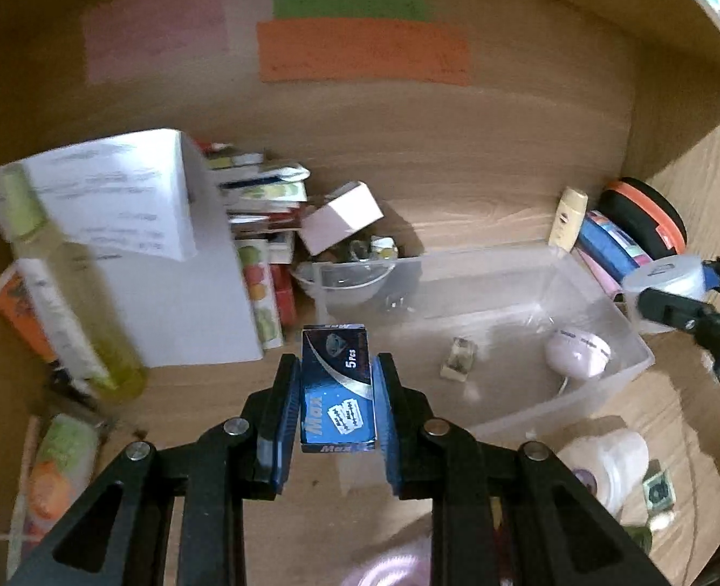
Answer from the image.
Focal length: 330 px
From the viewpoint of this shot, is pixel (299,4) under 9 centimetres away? Nope
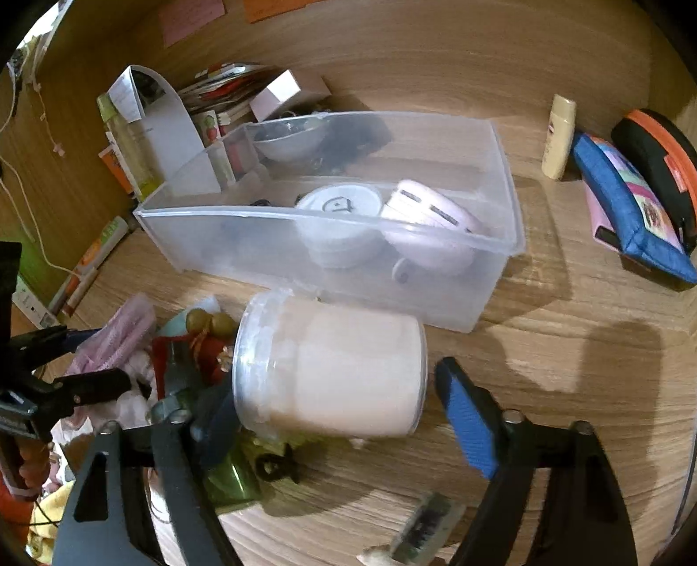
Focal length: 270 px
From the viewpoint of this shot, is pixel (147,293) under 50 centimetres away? Yep
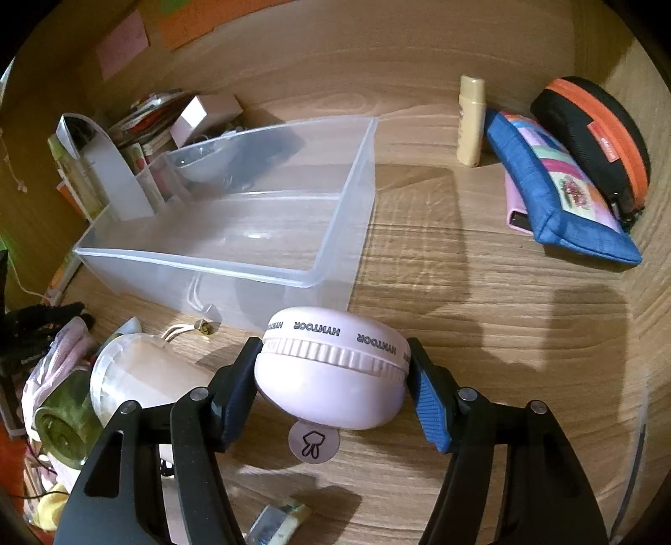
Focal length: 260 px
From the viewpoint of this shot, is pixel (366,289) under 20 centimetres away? Yep
